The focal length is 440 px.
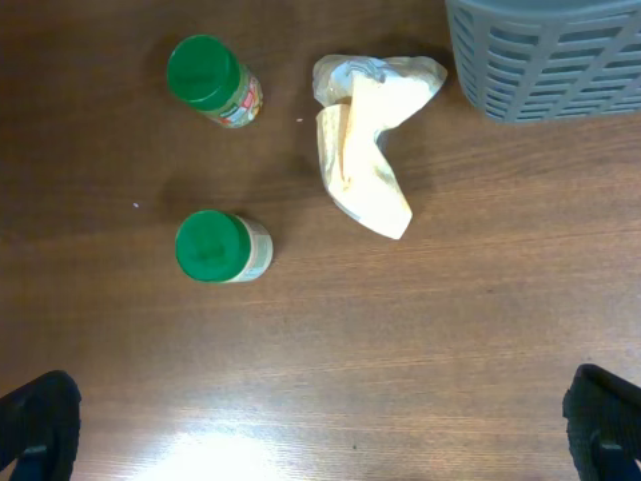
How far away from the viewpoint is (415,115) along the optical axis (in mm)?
436

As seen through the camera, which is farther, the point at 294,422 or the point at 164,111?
the point at 164,111

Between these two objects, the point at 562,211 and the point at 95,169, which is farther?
the point at 95,169

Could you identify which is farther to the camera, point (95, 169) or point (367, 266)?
point (95, 169)

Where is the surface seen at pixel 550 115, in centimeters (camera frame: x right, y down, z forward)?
(20.3, -11.0, 36.8)

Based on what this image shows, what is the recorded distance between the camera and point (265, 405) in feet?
1.51

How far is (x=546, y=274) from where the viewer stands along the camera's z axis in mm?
390

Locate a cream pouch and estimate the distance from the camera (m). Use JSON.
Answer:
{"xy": [365, 155], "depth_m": 0.381}

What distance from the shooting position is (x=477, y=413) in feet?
1.31

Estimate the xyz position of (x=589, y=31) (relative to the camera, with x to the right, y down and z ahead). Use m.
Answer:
(0.126, -0.098, 0.194)

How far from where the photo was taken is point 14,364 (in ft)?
1.83

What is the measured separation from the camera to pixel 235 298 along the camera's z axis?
0.48 m

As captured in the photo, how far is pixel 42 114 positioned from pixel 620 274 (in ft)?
2.25

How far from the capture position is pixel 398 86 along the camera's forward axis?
38.4cm

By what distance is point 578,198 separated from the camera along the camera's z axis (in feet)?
1.27

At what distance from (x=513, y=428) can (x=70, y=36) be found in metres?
0.69

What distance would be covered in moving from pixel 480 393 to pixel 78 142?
1.794 ft

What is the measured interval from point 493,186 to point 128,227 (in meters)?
0.41
